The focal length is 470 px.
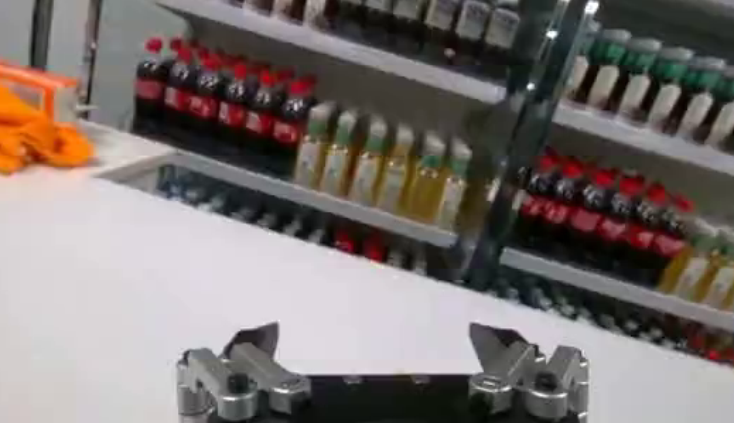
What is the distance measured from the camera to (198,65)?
111.6 centimetres

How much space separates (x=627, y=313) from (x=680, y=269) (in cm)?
26.1

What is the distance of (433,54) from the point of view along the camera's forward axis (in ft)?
3.67

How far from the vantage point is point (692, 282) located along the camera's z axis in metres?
1.17

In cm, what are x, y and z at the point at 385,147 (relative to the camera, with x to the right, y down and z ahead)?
(4.4, -15.7, 115.8)

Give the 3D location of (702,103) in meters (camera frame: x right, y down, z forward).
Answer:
(0.774, -0.248, 1.104)

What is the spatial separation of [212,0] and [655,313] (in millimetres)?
1463

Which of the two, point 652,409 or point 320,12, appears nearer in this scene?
point 652,409

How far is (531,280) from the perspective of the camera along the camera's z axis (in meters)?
1.36

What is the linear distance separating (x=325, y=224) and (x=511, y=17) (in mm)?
708

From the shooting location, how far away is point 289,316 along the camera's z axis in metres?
0.44

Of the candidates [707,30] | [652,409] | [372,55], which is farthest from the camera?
[707,30]

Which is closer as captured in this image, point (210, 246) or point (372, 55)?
point (210, 246)

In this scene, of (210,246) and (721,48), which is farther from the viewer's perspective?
(721,48)

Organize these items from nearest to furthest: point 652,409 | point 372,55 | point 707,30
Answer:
point 652,409, point 372,55, point 707,30

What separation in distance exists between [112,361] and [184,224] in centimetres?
27.5

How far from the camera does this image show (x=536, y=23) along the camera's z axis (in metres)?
1.02

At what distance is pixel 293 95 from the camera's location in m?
1.12

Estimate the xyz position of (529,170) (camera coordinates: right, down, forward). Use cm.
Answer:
(34.9, -8.8, 101.9)

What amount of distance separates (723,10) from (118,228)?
1343 mm

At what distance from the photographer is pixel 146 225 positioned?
1.758 feet

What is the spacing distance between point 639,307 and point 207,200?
1.27 meters

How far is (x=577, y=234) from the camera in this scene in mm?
1165
